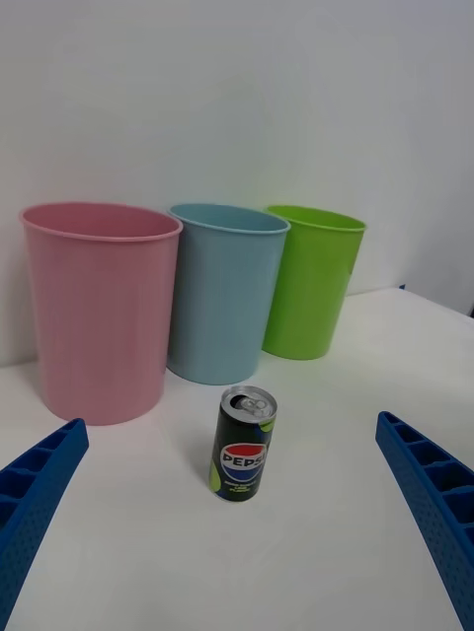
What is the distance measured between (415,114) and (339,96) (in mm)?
231

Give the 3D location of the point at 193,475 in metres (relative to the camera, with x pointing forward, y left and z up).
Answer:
(0.399, 0.044, -0.163)

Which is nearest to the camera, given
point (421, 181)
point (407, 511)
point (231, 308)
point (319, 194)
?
point (407, 511)

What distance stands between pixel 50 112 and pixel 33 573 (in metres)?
0.44

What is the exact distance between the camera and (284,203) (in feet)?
2.21

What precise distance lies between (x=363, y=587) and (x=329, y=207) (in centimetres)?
61.6

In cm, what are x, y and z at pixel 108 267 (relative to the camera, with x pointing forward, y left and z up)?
(35.8, 11.8, 4.6)

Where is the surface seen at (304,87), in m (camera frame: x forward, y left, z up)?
(0.592, -0.106, 0.355)

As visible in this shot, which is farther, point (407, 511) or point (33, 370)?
point (33, 370)

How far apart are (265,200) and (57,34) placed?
355 mm

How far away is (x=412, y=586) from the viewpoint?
31.7 cm

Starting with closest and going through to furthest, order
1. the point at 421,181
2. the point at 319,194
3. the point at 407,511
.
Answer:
the point at 407,511 → the point at 319,194 → the point at 421,181

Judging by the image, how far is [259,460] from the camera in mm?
358

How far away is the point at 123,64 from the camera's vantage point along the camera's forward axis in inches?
17.36

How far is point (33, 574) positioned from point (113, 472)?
0.357 ft

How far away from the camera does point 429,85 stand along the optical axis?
29.43 inches

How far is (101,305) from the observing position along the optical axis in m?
0.38

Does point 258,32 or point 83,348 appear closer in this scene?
point 83,348

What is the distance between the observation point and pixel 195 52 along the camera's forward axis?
0.48 meters

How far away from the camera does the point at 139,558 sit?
31.2cm

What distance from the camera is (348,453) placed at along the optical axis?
45.5 centimetres

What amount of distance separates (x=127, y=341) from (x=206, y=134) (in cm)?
31.5
